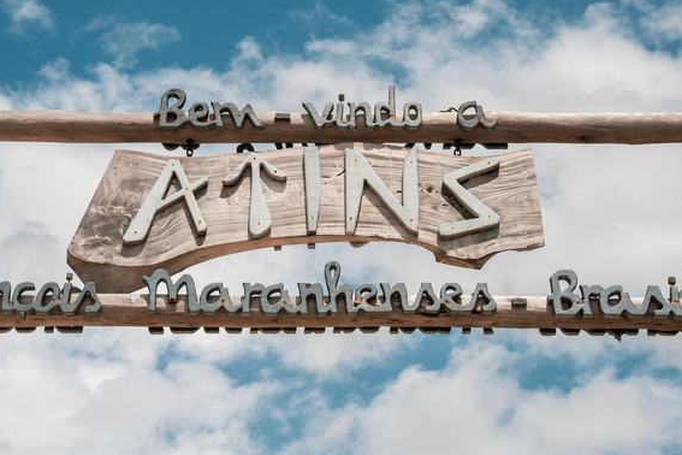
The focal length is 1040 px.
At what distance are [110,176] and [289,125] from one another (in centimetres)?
115

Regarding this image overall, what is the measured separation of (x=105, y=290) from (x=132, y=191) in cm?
63

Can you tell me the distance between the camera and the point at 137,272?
6197mm

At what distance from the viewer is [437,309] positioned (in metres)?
5.89

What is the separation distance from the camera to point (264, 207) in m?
6.26

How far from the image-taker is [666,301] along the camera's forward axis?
600 cm

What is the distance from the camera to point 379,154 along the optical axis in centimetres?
644

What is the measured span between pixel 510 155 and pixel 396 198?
805 mm

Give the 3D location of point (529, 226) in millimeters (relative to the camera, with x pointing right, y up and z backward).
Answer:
(1144, 4, -6334)

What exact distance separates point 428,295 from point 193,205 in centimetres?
153

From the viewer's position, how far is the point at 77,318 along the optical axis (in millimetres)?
5920

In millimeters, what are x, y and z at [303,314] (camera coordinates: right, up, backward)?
(-209, -488, -5838)

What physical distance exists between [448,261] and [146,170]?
194 centimetres

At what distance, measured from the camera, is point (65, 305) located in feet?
19.2

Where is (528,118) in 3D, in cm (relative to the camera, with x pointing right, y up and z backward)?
(119, 69, -659)

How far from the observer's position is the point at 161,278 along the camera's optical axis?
595cm

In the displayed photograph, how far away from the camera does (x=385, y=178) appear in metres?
6.38

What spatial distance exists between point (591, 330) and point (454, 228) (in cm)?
98
